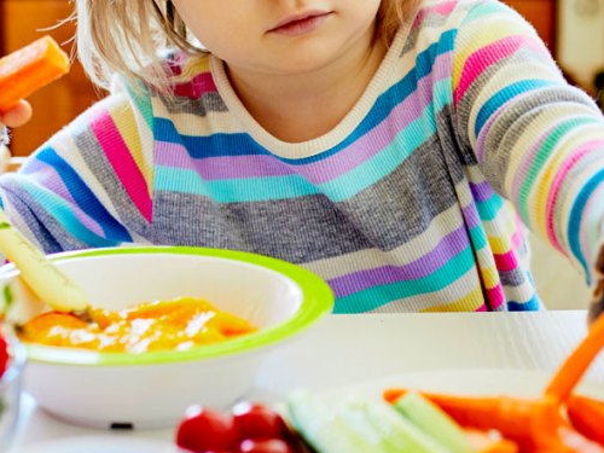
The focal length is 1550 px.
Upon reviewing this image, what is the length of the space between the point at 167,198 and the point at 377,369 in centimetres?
35

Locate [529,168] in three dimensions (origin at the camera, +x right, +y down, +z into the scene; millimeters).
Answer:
(135, -34, 916)

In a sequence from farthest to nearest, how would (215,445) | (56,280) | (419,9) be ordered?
(419,9) → (56,280) → (215,445)

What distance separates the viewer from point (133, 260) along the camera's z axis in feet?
2.97

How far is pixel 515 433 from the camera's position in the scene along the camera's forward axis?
670mm

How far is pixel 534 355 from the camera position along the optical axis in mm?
841

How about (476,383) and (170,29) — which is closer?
(476,383)

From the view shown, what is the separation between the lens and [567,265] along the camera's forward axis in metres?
1.53

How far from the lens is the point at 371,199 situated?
1.12m

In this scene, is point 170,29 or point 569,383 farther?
point 170,29

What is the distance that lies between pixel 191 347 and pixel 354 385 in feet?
0.28

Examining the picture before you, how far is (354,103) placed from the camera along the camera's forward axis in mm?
1128

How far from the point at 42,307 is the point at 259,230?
316 millimetres

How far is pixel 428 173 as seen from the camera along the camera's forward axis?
1.13 m

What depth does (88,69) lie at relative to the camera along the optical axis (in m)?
1.27

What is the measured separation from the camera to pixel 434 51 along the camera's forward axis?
111 centimetres

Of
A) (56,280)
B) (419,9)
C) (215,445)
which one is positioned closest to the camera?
(215,445)

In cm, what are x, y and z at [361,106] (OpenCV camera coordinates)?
(4, -9, 112)

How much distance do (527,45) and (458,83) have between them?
0.19 feet

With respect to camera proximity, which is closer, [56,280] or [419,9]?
[56,280]

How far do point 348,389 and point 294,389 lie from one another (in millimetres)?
72

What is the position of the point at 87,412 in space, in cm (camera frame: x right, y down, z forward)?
(-10, 9, 75)

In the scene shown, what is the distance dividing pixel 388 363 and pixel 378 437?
0.18 metres
